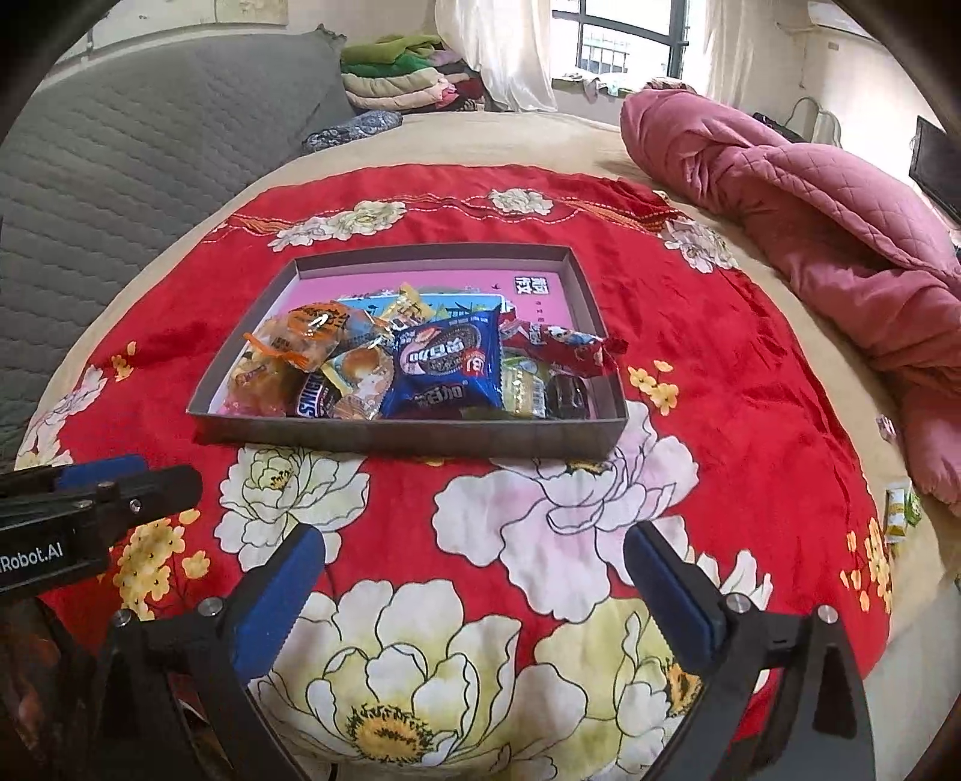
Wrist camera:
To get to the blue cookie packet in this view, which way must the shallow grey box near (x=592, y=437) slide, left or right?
left
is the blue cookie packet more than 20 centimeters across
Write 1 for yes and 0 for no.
0
